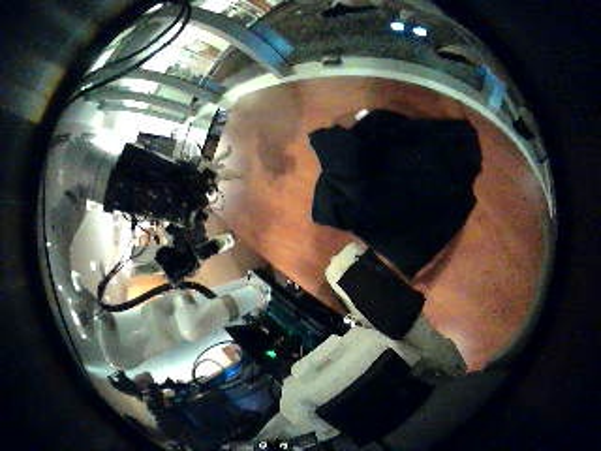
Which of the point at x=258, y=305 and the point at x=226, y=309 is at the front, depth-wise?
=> point at x=226, y=309
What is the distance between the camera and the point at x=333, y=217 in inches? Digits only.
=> 10.7
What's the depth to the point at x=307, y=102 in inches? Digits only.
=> 13.5
